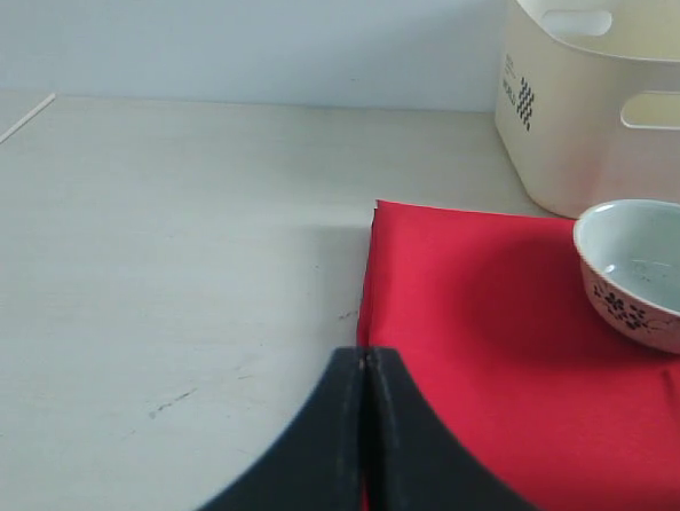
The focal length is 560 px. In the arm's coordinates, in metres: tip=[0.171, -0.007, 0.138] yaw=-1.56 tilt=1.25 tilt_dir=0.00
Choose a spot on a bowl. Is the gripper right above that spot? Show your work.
Bowl: pixel (662, 274)
Going straight down, the gripper lands: below the picture
Offset right in the picture ≈ 0.198 m
Offset up in the picture ≈ 0.202 m
Picture right, in the arm's axes = (cos(yaw), sin(yaw)) = (cos(-1.56), sin(-1.56)) = (0.011, -1.000)
Picture up, in the arm's axes = (-sin(yaw), cos(yaw)) = (1.000, 0.011)
Move = offset right * picture right + offset up * picture up = 0.198 * (0.011, -1.000) + 0.202 * (1.000, 0.011) = (0.204, -0.196) m
Goal = tip + move = (0.171, -0.007) + (0.204, -0.196) = (0.375, -0.203) m
Length of the move = sqrt(0.204^2 + (-0.196)^2) = 0.283 m
Lined up (within 0.02 m)? 0.283 >= 0.02, so no
